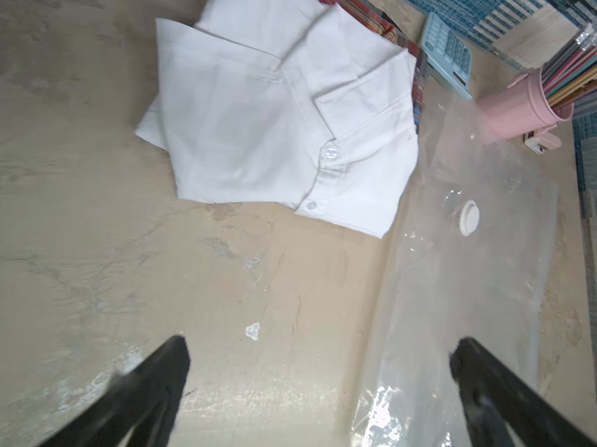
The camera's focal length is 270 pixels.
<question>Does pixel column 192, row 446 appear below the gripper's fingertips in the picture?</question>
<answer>yes</answer>
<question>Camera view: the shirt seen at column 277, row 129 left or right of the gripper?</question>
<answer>left</answer>
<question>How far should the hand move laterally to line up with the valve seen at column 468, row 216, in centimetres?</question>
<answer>right by 24.1</answer>
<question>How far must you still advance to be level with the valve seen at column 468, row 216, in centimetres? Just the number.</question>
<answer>34.5</answer>
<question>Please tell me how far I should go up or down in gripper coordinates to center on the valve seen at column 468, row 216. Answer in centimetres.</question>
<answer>down by 15.2</answer>
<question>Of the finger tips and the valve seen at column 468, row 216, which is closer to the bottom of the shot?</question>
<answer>the finger tips</answer>
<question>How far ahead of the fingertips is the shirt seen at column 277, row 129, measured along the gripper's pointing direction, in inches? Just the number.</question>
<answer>8.8</answer>
